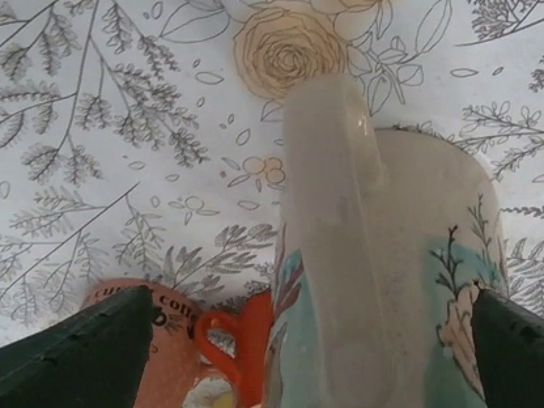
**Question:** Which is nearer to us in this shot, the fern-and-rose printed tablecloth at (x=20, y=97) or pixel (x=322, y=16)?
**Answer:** pixel (x=322, y=16)

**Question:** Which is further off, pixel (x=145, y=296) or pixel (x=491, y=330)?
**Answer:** pixel (x=145, y=296)

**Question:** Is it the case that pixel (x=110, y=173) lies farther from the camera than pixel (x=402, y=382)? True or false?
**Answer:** true

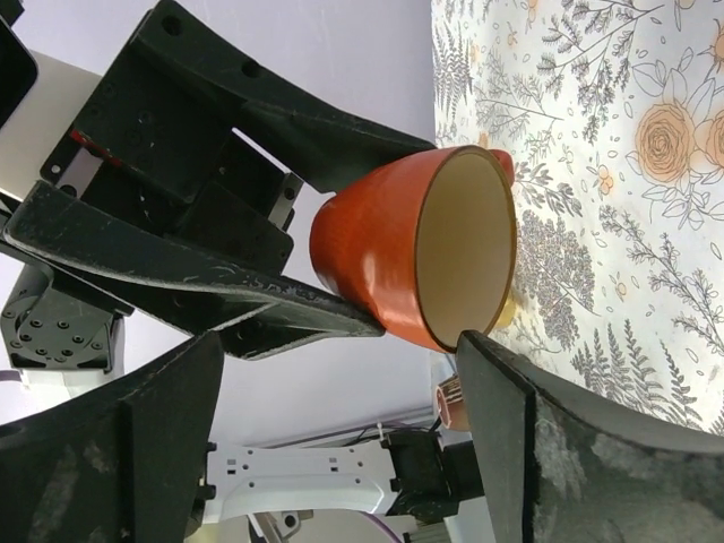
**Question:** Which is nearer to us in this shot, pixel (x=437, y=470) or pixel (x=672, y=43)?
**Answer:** pixel (x=672, y=43)

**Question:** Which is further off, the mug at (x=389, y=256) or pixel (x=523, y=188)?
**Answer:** pixel (x=523, y=188)

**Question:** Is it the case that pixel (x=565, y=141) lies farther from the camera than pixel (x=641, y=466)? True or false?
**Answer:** true

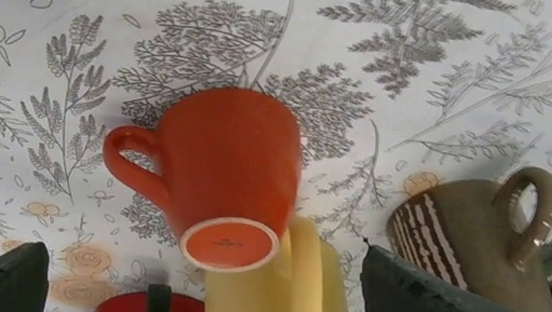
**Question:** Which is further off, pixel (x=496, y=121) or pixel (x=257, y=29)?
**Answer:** pixel (x=496, y=121)

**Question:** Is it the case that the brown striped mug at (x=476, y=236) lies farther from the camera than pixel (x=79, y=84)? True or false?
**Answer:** true

